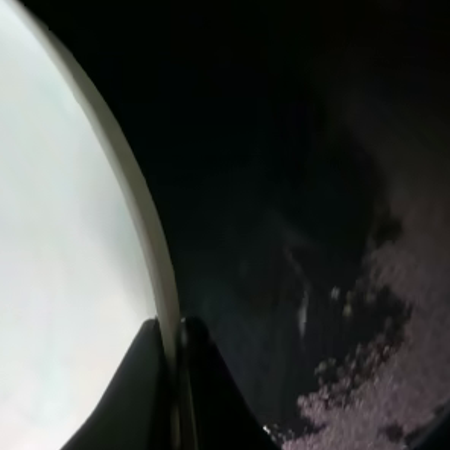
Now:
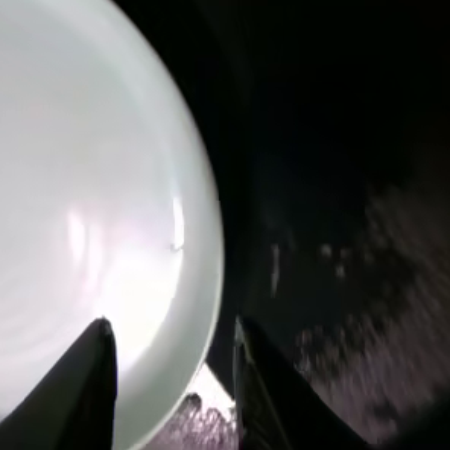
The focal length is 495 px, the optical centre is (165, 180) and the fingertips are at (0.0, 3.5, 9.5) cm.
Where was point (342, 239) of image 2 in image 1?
[348, 284]
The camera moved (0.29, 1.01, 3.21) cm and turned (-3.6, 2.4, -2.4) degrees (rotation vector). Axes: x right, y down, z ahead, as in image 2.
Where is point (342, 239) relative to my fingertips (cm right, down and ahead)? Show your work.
In image 1: (348, 284)
Lens distortion: small
Without the rotation = (348, 284) rotated by (3.6, -2.4, 2.4) degrees = (319, 258)
Disparity in x = 319 − 342 = -23 px
Pixels from centre = 319 − 165 = 154 px
Depth = (focal length × move right − pixels from centre × move ahead) / disparity = (495 × 0.29 − 154 × 3.21) / (-23) = (143.55 − 494.34) / (-23) = -350.79 / (-23) = 15.3 cm
Right of the camera = (x − centre x) × depth / focal length = (342 − 165) × 15.3 / 495 = 5.5 cm
Down from the camera = (y − centre y) × depth / focal length = (239 − 180) × 15.3 / 495 = 1.8 cm
Offset = (right, down, depth) − fingertips = (5.5, 1.8, 15.3) − (0.0, 3.5, 9.5) = (5.5, -1.7, 5.8) cm
Between the fingers? no
